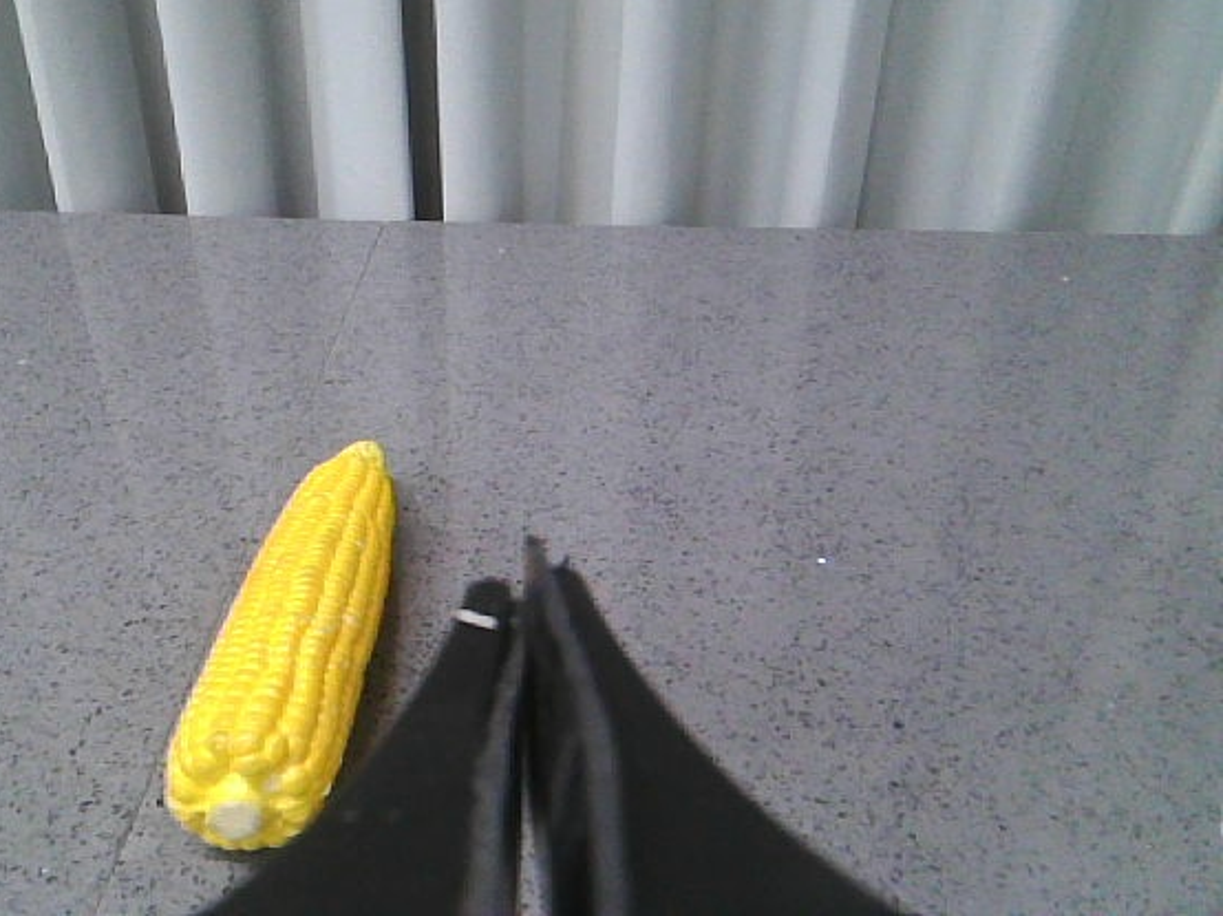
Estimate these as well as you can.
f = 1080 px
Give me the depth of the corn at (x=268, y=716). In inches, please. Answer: 11.8 inches.
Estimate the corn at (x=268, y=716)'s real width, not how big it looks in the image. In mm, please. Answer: 44 millimetres.
